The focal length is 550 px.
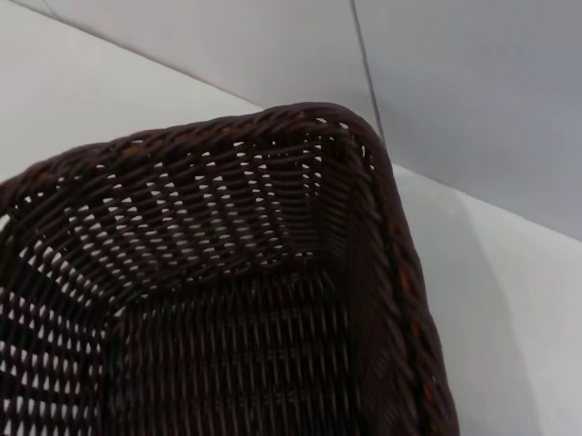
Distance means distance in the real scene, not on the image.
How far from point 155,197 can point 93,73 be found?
25.7 cm

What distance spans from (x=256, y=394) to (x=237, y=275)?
0.235 ft

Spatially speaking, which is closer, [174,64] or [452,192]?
[452,192]

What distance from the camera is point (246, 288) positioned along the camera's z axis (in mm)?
321

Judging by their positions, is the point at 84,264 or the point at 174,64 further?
the point at 174,64

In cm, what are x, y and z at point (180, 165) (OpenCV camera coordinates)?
(-5.5, -2.5, 26.0)

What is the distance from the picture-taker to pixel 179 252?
30.9 centimetres

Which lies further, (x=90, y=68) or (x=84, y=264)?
(x=90, y=68)

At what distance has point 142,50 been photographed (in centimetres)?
45.8

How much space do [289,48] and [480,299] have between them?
0.551 feet

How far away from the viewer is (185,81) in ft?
1.439

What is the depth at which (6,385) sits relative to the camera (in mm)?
257

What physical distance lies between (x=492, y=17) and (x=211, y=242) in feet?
0.591

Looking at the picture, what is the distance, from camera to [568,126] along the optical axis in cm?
21.5

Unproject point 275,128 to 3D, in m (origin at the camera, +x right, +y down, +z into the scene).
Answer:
(-0.009, -0.040, 0.243)

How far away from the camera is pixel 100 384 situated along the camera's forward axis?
0.305m

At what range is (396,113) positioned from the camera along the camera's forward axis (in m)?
0.288

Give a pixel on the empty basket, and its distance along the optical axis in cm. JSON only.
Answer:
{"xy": [227, 300], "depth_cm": 32.0}
